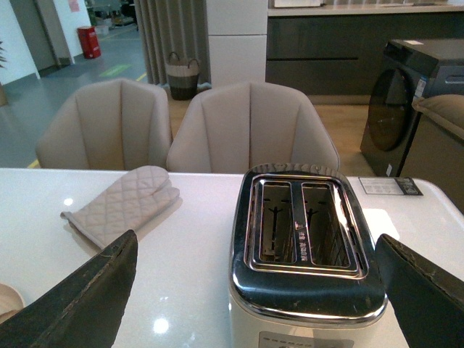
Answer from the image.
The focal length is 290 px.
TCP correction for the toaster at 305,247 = right: 6.9 cm and down: 14.6 cm
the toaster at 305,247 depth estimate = 30.3 cm
